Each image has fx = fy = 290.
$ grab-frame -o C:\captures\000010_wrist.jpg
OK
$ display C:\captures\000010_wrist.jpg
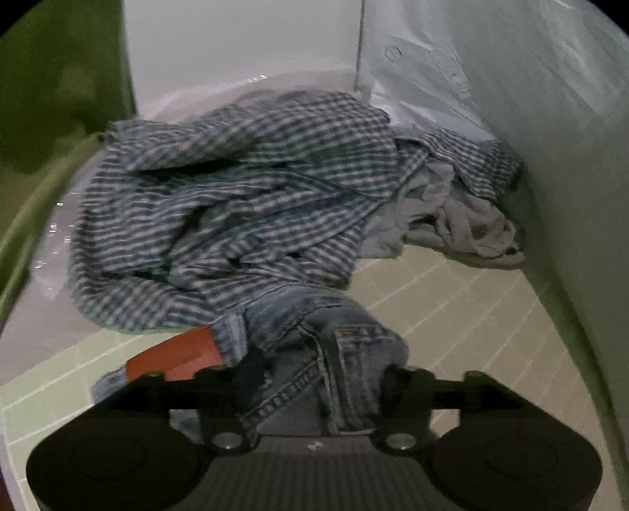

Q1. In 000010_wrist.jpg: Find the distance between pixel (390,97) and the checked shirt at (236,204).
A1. 0.385 m.

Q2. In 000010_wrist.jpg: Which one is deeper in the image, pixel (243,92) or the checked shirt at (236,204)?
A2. Pixel (243,92).

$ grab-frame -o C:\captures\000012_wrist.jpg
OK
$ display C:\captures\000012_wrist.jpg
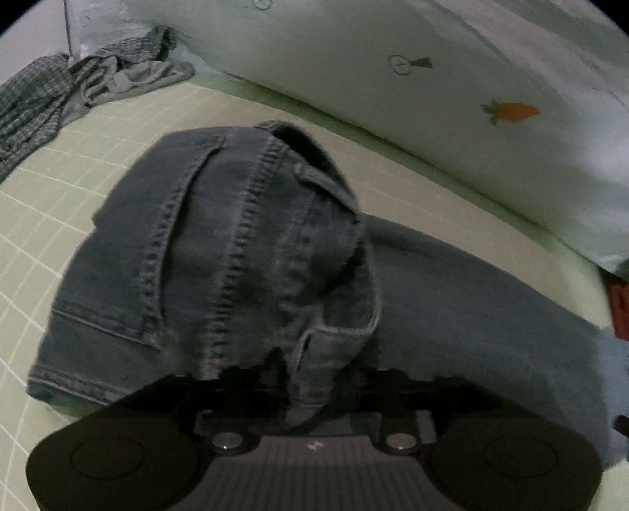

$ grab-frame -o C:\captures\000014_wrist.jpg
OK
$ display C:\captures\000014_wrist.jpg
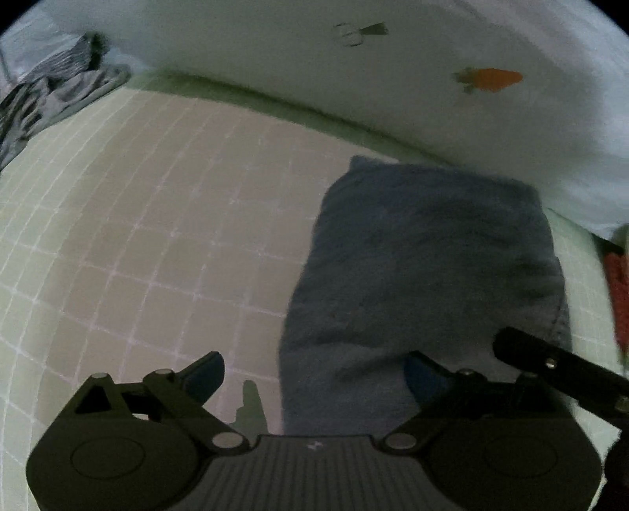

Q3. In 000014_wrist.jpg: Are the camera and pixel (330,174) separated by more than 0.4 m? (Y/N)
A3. N.

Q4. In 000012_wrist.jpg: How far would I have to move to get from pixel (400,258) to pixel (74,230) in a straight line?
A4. 0.307 m.

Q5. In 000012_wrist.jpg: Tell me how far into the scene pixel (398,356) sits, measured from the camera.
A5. 0.211 m.

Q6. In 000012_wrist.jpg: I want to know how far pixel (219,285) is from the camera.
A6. 0.146 m.

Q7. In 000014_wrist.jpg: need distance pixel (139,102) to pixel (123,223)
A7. 0.225 m.

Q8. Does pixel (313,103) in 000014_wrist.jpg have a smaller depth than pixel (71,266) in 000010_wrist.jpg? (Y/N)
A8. N.

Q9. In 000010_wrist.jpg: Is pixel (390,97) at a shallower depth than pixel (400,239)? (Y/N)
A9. N.

